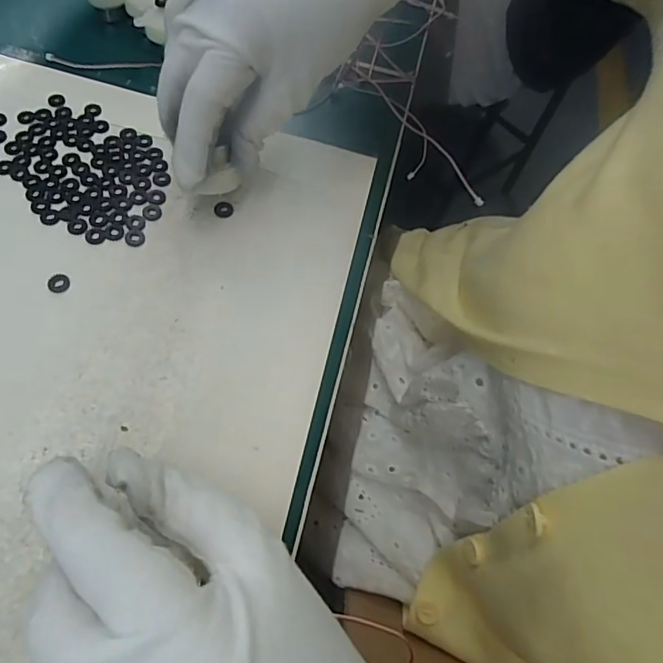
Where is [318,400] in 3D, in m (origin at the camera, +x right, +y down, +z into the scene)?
(-0.009, 0.031, 0.243)

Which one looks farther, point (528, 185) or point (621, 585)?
point (528, 185)

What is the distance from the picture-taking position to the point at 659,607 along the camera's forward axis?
0.660ft

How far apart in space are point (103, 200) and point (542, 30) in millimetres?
831

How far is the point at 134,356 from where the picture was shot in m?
0.228

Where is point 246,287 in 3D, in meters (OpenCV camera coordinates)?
(-0.047, -0.024, 0.259)

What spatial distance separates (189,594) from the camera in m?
0.148

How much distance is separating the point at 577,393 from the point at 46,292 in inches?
9.44

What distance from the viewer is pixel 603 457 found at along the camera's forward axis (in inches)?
8.56

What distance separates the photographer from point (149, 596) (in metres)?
0.140

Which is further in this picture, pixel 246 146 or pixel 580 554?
pixel 246 146

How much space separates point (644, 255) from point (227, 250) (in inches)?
7.10

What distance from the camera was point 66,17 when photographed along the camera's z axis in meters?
0.326

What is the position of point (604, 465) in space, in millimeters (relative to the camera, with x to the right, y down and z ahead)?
(98, 47, 216)

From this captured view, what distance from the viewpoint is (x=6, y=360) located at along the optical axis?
0.210 m

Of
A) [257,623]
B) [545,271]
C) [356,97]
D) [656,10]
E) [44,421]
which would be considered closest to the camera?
[257,623]

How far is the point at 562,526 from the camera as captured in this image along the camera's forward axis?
0.745 feet

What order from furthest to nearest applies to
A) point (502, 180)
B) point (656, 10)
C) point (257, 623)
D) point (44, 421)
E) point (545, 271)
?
point (502, 180)
point (656, 10)
point (545, 271)
point (44, 421)
point (257, 623)

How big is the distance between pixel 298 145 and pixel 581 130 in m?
1.155

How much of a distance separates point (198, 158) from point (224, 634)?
192mm

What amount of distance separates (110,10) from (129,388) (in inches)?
11.37

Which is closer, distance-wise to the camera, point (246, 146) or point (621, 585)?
point (621, 585)

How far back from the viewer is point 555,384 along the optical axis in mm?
230
